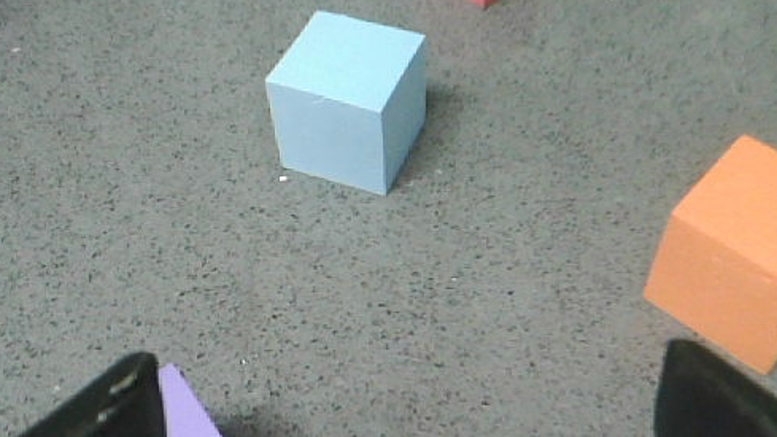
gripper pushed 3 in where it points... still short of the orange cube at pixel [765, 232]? Yes.
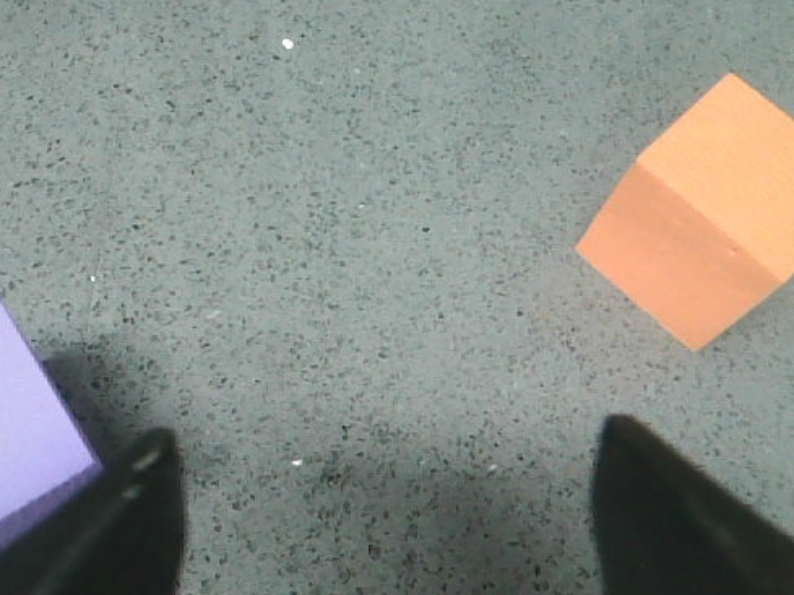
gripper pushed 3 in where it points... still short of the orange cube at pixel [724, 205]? Yes.
